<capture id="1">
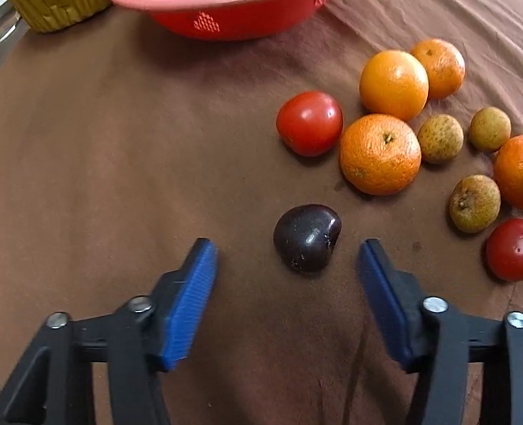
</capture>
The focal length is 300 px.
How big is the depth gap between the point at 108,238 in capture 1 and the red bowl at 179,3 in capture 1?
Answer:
1.0 inches
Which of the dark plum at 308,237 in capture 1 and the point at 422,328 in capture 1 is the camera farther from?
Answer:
The dark plum at 308,237 in capture 1
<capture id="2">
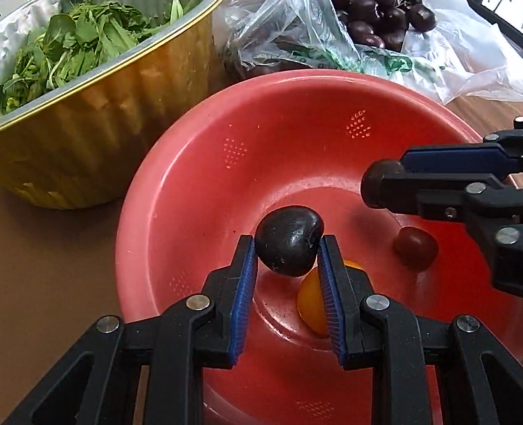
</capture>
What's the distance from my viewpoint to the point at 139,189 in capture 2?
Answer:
4.8 inches
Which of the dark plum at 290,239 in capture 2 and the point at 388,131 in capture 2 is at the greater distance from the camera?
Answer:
The point at 388,131 in capture 2
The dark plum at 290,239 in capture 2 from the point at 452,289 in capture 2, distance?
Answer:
3.9 inches
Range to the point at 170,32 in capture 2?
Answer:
4.3 inches
